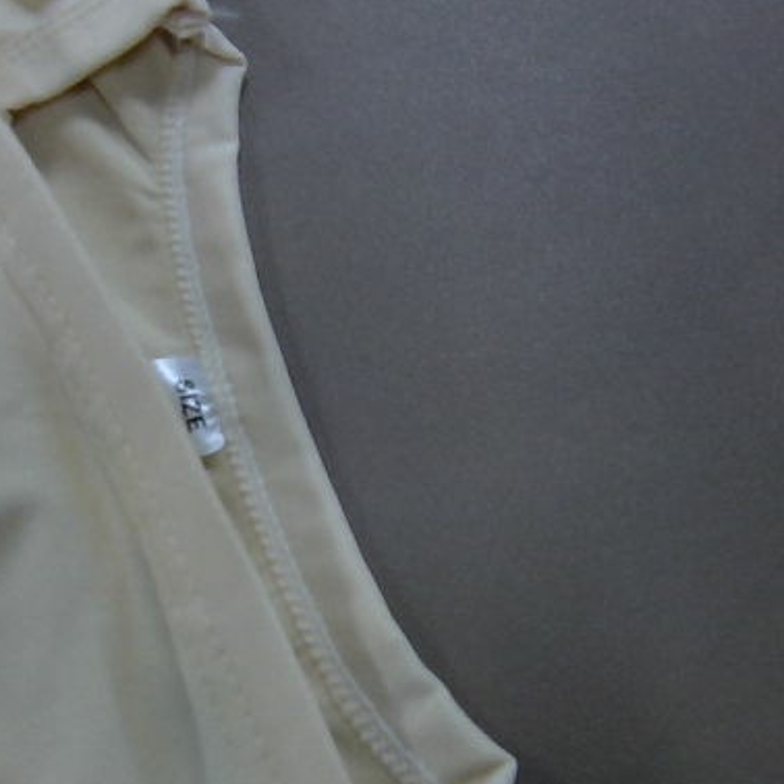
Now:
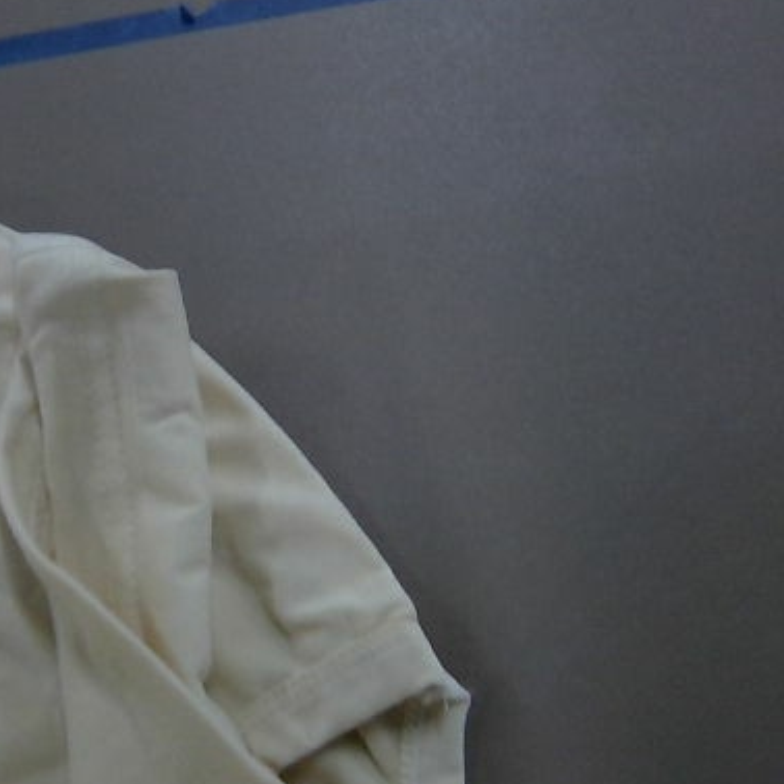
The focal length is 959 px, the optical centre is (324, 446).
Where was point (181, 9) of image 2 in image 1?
out of view
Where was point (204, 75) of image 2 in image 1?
out of view
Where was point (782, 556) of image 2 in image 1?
out of view
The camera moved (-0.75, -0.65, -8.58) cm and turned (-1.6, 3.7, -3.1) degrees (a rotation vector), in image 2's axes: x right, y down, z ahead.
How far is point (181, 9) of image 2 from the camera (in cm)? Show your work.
In image 1: out of view, so can't triangulate
Depth ~ 29.9 cm
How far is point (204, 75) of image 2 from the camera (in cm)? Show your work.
In image 1: out of view, so can't triangulate
Depth ~ 29.3 cm
